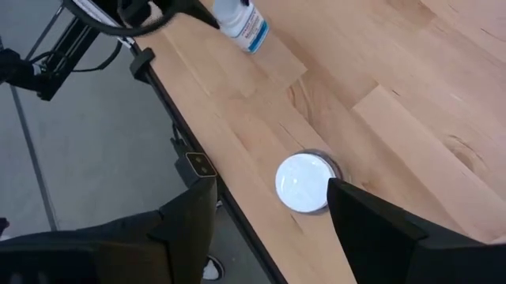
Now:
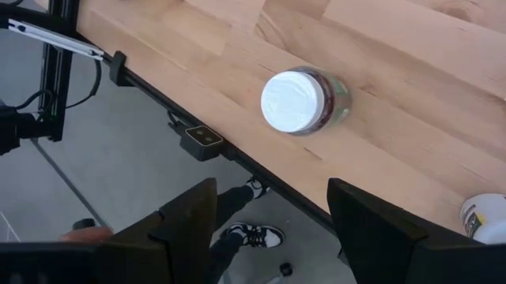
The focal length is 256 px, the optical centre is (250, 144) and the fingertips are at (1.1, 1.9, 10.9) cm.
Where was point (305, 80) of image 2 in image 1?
[325, 170]
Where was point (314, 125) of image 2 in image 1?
[315, 210]
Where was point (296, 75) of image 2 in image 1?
[318, 161]
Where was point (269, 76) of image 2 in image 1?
[286, 138]
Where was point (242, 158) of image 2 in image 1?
[227, 198]
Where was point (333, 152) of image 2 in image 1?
[316, 230]
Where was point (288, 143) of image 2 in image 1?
[276, 205]
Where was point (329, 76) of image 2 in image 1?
[339, 162]
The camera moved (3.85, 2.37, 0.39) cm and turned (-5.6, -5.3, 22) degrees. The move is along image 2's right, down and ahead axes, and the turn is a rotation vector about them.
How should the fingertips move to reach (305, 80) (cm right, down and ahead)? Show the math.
In image 1: (325, 170)
Lens distortion: small
Without the rotation = (325, 170) rotated by (5.6, 5.3, -22) degrees = (351, 110)
Parallax in x = 351 - 305 = 46 px
Pixels from centre = 351 - 250 = 101 px
Depth = (focal length * move right - pixels from centre * move ahead) / parallax = (256 * 3.85 - 101 * 0.39) / 46 = (985.6 - 39.39) / 46 = 946.21 / 46 = 20.6 cm
Right of the camera = (x - centre x) * depth / focal length = (305 - 250) * 20.6 / 256 = 4.4 cm
Down from the camera = (y - centre y) * depth / focal length = (80 - 144) * 20.6 / 256 = -5.2 cm
From the fingertips = (right, down, depth) - fingertips = (4.4, -5.2, 20.6) - (1.1, 1.9, 10.9) = (3.3, -7.1, 9.7) cm
Is that point where the fingertips would close? no
